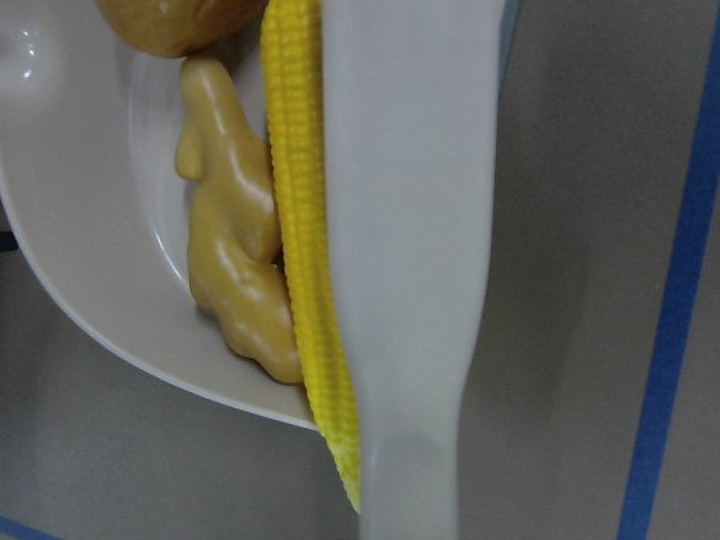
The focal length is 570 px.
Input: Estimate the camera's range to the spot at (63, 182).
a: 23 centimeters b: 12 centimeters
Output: a
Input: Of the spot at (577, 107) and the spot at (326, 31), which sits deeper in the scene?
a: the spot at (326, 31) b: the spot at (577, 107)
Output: b
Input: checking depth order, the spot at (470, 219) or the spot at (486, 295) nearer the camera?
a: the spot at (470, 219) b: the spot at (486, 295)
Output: a
